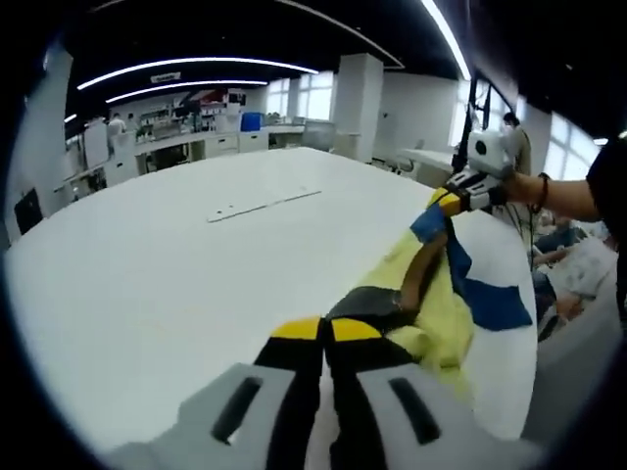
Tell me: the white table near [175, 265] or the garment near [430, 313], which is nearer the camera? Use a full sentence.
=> When the white table near [175, 265] and the garment near [430, 313] are compared by distance to the camera, the closer is the garment.
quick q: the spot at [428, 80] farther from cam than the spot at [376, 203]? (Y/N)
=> Y
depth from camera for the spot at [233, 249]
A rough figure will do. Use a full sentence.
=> The range from the camera to the spot at [233, 249] is 30 centimeters.
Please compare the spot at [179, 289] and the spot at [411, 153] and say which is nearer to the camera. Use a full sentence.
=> Between the spot at [179, 289] and the spot at [411, 153], the one closer to the camera is the spot at [179, 289].
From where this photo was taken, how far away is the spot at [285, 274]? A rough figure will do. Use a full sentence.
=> The spot at [285, 274] lies at roughly 26 centimeters from the camera.
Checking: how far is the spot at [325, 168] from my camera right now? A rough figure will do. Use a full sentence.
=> Seen from the camera, the spot at [325, 168] lies at a depth of 75 centimeters.
